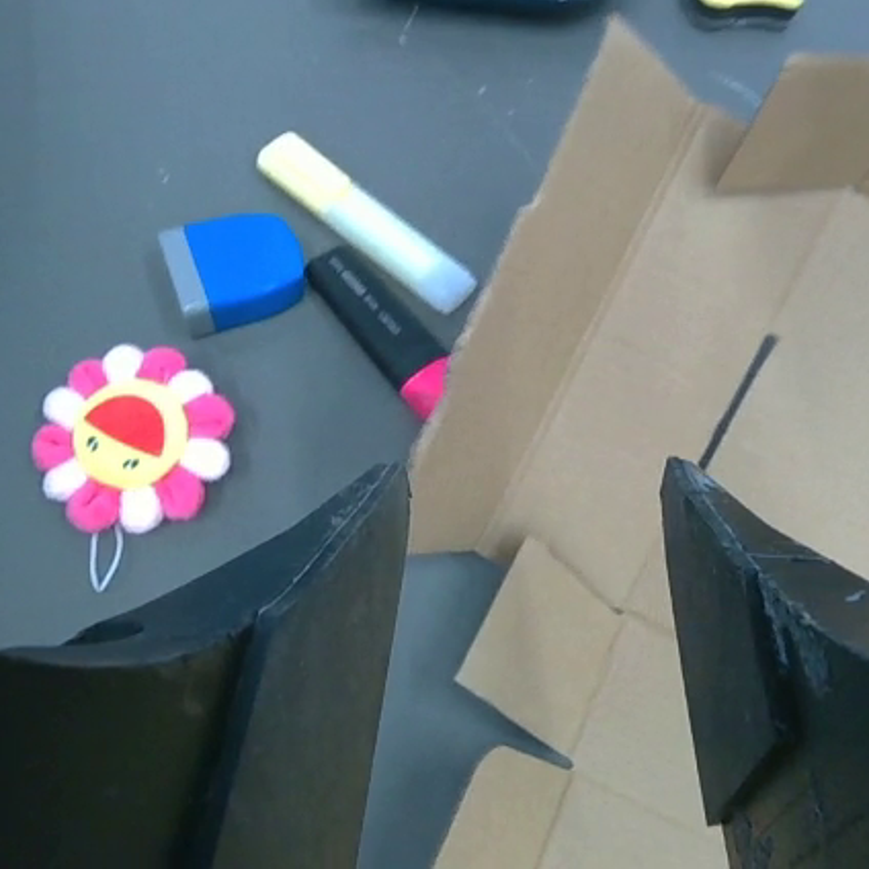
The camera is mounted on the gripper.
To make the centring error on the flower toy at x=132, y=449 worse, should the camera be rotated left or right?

Right.

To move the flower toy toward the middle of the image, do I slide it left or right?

Right.

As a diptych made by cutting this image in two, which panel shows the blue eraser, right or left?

Left.

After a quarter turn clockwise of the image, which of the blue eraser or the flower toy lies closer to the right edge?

The blue eraser.

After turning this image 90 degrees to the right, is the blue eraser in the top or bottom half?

Top.

